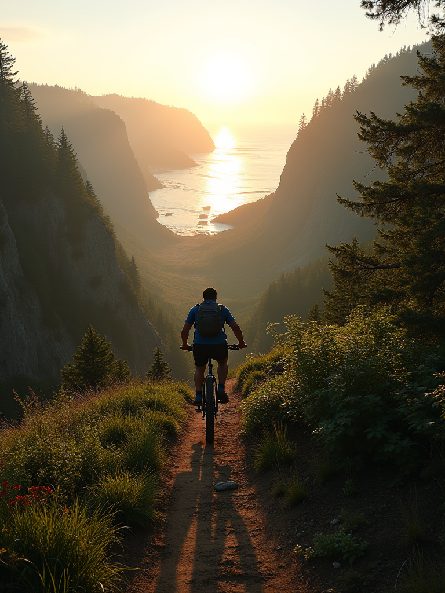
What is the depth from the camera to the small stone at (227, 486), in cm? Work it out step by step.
Edges: (214, 487), (238, 484)
Physical span across the view ≈ 34.9 cm
Span in pixels = sqrt((238 - 214)^2 + (487 - 484)^2) = 24 px
Focal length ≈ 390 px
Depth = focal length * physical span / span in pixels = 390 * 34.9 / 24 = 567.1 cm
